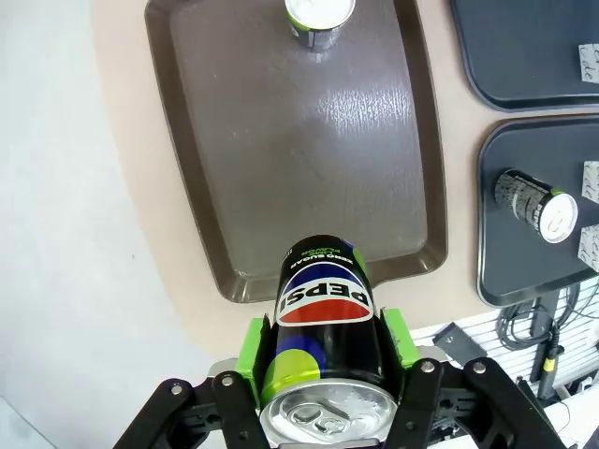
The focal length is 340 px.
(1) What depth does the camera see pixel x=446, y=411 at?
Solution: 3.6 inches
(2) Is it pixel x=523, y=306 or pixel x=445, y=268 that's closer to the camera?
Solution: Pixel x=445, y=268
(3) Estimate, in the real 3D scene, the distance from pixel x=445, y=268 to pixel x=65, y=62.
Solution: 22.8 inches
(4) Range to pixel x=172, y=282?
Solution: 17.4 inches
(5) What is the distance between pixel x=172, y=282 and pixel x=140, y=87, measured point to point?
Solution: 10.2 inches
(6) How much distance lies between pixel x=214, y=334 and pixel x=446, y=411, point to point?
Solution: 17.0 inches
